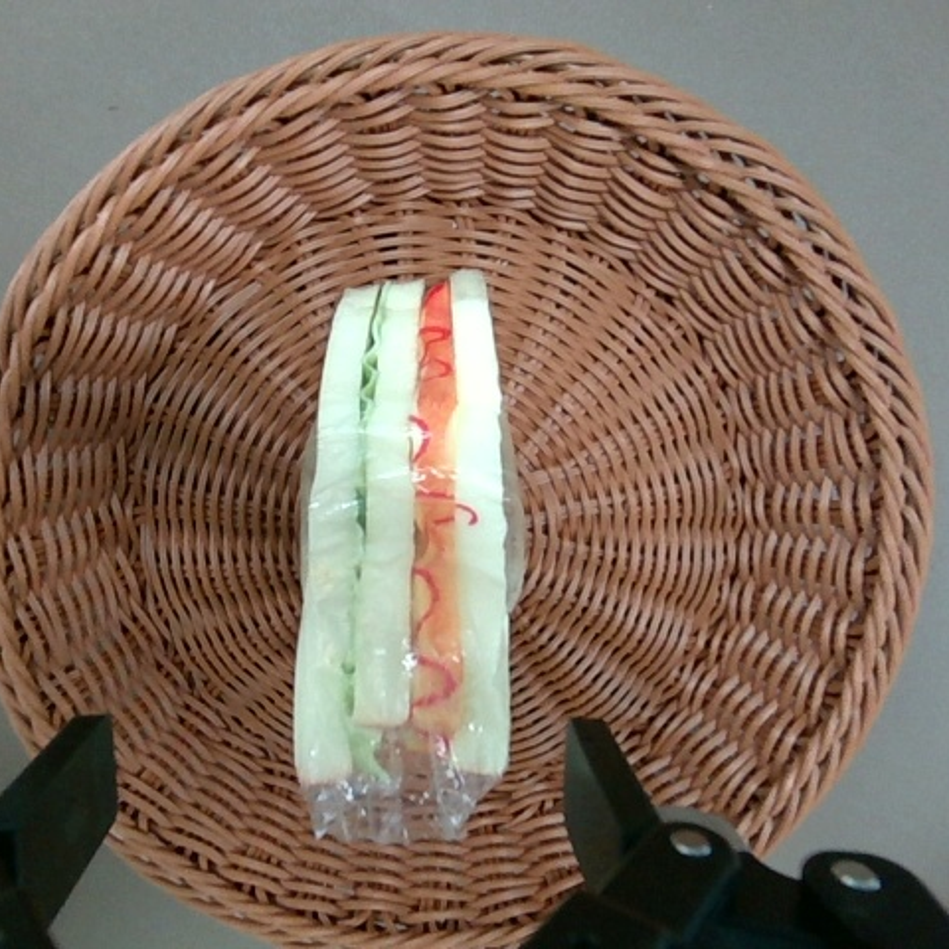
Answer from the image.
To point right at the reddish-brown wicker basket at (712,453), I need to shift 12.0 centimetres right and 4.5 centimetres up.
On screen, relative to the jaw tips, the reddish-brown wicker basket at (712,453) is higher.
